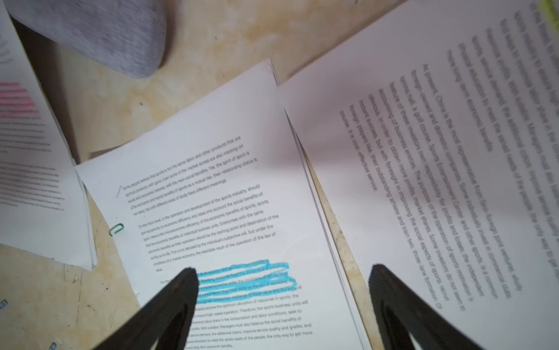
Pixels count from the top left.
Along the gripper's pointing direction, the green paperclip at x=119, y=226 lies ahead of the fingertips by 99 mm.
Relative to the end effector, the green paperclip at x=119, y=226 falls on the left.
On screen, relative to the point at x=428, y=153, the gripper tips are lower.
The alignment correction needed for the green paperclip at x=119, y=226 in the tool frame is 176 mm left and 55 mm down.
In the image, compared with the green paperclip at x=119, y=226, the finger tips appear lower.
